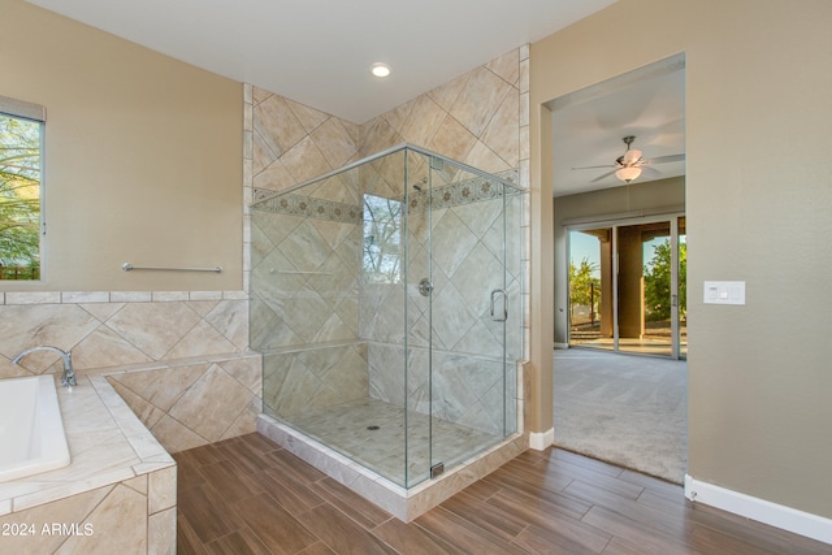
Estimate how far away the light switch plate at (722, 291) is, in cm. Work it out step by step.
Edge pixels: (703, 292), (745, 293)
Real span ≈ 20.6 cm
Span in pixels = √((745 − 703)² + (293 − 292)²) = 42 px
Focal length ≈ 390 px
Distance = focal length × real span ÷ span in pixels = 390 × 20.6 ÷ 42 = 191.3 cm
